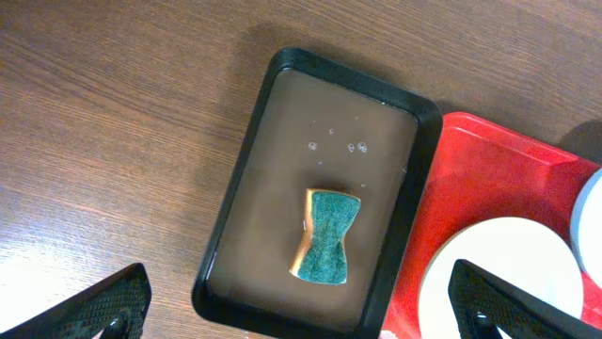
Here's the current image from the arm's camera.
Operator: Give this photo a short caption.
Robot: Teal sponge in a black-rimmed tray
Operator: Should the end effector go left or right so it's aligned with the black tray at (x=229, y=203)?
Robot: Left.
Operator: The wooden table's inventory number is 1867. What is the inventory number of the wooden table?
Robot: The table's inventory number is 1867.
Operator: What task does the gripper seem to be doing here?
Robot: Picking up or placing a sponge
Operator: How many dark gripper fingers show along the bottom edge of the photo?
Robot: Two gripper fingers show along the bottom edge.
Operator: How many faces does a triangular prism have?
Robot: A triangular prism has five faces.
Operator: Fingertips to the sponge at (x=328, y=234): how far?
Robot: 21.1 centimetres.
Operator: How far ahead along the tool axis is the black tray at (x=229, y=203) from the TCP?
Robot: 19.0 centimetres.
